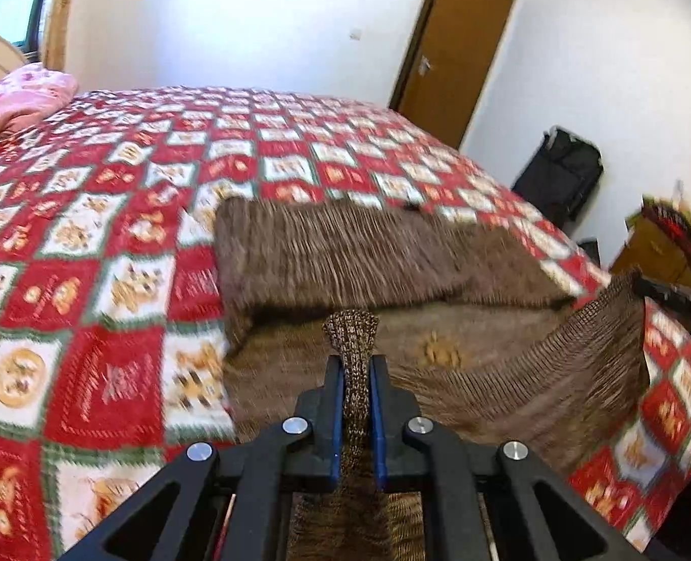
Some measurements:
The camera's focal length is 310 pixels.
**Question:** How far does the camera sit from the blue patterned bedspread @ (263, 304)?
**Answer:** no blue patterned bedspread in view

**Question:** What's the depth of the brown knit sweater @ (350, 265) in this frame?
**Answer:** 10.7 inches

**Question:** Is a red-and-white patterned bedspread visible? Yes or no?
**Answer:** yes

